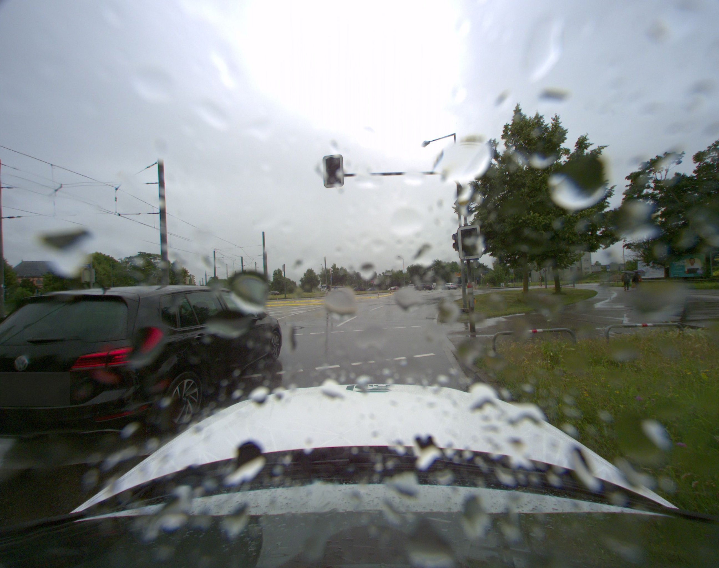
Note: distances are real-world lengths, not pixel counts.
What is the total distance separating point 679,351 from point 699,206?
43594 millimetres

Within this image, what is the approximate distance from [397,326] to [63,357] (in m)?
8.47

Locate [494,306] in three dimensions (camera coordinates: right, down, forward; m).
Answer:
(7.47, 1.34, 15.49)

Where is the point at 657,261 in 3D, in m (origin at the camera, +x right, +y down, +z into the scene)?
(37.79, -2.62, 34.71)

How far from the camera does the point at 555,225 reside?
13916 mm

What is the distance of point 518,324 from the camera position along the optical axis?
8.72 meters

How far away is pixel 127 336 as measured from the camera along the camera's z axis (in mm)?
2421

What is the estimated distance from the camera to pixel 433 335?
26.2ft

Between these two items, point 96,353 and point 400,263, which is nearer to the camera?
point 96,353

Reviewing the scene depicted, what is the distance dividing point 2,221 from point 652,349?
26057 millimetres

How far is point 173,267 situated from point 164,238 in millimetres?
70153

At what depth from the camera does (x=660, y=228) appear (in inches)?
1334

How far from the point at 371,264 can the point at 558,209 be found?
105 ft

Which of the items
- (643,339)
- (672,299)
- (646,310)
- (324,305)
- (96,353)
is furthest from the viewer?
(324,305)

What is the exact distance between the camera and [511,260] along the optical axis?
78.3 feet

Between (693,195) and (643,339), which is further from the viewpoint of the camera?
(693,195)

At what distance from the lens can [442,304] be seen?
14.8m

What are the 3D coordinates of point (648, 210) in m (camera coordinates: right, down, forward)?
(37.27, -9.25, 35.29)

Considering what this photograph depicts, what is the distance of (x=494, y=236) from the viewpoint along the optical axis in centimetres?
1576

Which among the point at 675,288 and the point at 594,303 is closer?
the point at 594,303

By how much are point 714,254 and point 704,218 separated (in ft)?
13.3

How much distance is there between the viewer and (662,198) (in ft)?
117

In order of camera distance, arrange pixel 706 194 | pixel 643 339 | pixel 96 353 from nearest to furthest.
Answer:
pixel 96 353
pixel 643 339
pixel 706 194
